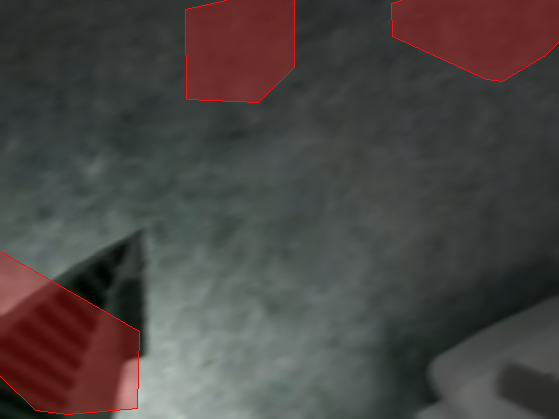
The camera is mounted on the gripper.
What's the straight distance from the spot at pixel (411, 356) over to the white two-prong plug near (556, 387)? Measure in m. 0.032 metres
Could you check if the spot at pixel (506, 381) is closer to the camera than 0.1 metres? No
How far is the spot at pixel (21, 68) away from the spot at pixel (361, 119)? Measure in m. 0.082 metres
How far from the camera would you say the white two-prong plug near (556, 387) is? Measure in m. 0.176 metres
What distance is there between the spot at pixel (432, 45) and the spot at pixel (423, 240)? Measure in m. 0.046 metres
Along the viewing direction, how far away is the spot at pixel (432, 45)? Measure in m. 0.186 metres
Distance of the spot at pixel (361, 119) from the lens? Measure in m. 0.186 metres
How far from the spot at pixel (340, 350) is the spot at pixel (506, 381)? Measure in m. 0.037 metres
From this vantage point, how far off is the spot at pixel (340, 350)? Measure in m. 0.191 metres
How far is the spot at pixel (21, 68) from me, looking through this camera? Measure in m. 0.180 metres
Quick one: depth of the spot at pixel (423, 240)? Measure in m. 0.190 metres
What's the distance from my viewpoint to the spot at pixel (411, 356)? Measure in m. 0.193 metres
